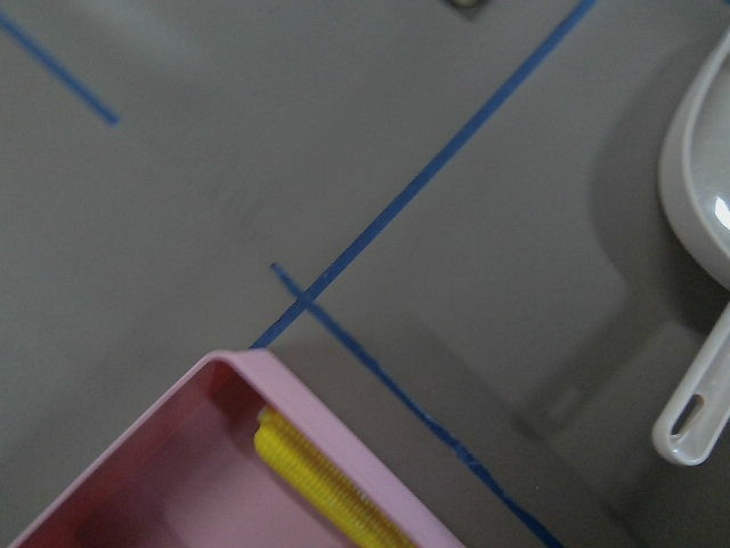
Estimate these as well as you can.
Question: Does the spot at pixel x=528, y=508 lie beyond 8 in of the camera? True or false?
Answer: true

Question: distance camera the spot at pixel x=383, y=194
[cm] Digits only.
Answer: 41.2

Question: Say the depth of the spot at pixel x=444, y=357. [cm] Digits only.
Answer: 40.8

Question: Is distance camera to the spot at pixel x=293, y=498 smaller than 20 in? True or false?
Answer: true

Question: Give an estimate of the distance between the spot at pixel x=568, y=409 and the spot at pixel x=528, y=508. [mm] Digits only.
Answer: 81

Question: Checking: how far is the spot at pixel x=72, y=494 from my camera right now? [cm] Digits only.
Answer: 33.3

